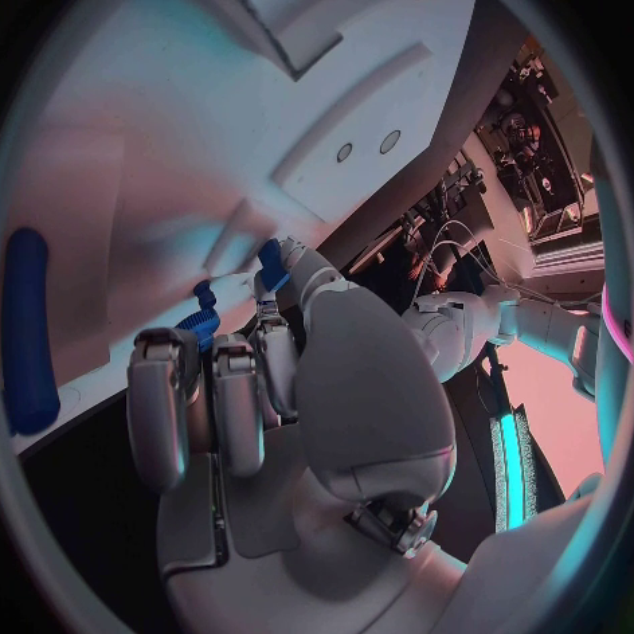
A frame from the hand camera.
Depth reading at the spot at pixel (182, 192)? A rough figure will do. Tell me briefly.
About 6 cm from the camera.
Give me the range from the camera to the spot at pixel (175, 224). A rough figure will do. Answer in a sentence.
It's roughly 7 cm from the lens.
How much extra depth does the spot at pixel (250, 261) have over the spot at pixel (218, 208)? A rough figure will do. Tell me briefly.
5 cm behind.
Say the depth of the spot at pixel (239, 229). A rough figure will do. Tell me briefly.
Estimated at 9 cm.
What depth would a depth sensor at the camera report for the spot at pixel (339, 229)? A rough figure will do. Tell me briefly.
Approximately 25 cm.
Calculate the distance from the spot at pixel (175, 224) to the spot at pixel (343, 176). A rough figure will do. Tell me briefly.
~11 cm
